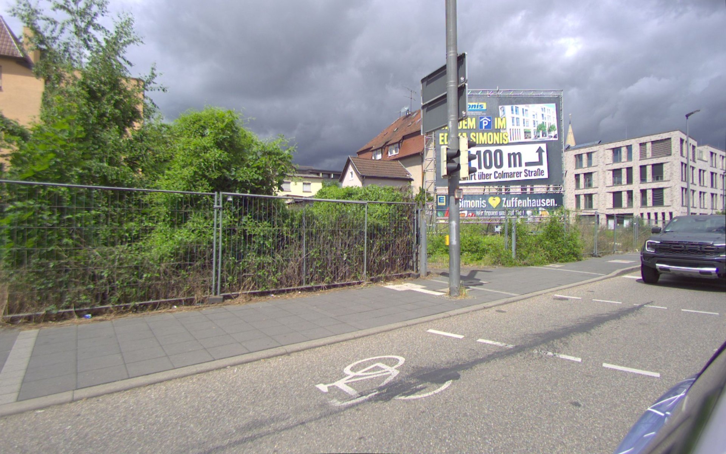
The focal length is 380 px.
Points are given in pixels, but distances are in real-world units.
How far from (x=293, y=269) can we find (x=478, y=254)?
806cm

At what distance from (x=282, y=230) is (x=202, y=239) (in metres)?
1.78

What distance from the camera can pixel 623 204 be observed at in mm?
57515

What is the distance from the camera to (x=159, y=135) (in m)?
9.40

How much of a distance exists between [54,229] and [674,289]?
1248 centimetres

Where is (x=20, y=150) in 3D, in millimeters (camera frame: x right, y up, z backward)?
(-5123, 1062, -5691)

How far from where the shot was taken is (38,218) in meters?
5.70

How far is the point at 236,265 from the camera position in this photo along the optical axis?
294 inches

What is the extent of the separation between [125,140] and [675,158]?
6551 cm

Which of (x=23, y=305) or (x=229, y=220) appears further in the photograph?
(x=229, y=220)

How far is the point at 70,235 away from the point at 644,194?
6745 cm

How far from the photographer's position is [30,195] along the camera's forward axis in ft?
19.6

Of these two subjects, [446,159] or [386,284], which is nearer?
[446,159]

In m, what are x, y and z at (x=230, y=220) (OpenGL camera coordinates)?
(-2.65, 0.04, -7.77)

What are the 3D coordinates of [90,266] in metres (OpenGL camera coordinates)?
(-4.17, -0.65, -5.85)

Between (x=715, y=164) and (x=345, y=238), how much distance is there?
79.0 m

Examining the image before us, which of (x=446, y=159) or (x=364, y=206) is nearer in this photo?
(x=446, y=159)

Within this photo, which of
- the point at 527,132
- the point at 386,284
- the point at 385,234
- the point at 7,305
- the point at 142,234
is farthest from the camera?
the point at 527,132

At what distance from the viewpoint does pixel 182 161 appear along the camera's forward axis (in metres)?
7.73

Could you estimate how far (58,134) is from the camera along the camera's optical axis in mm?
5929

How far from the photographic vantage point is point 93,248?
597 centimetres

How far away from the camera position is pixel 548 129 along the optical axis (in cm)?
1736

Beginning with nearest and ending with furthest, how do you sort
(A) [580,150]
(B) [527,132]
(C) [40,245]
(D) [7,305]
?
1. (D) [7,305]
2. (C) [40,245]
3. (B) [527,132]
4. (A) [580,150]
